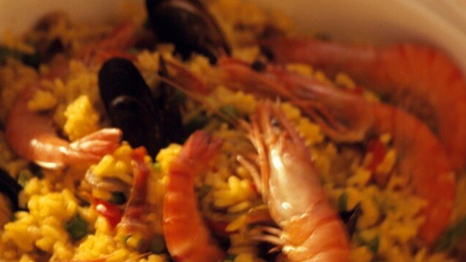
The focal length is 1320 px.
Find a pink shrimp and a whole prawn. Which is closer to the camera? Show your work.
Pink shrimp: at (297, 233), depth ≈ 66.5 cm
Whole prawn: at (350, 127), depth ≈ 73.8 cm
Depths: 66.5 < 73.8
Answer: pink shrimp
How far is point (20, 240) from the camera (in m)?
0.66
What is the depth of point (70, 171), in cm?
68.4
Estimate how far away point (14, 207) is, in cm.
67.9
